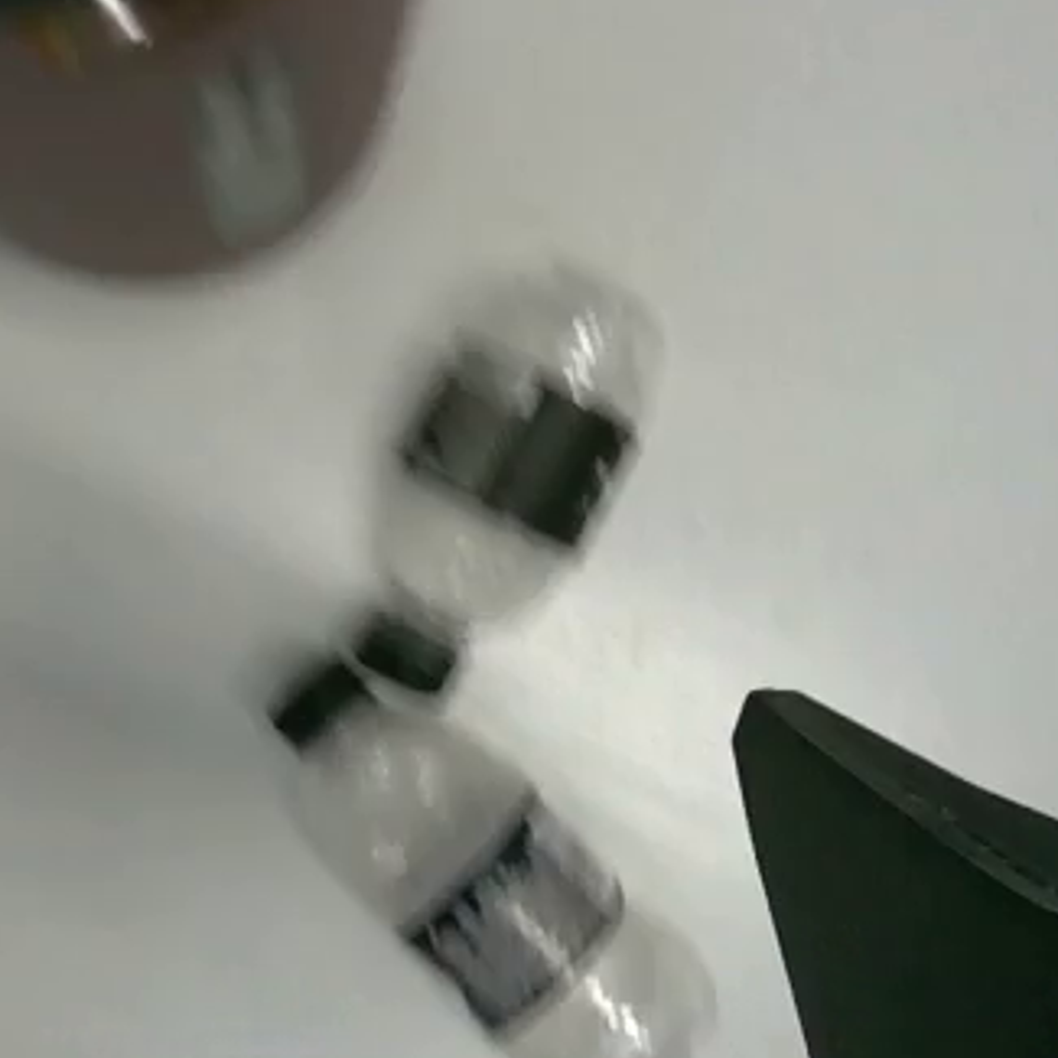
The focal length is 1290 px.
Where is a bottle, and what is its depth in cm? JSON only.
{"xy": [428, 825], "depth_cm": 36.0}
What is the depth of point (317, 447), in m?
0.415
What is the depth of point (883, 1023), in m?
0.107
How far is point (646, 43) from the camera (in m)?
0.425
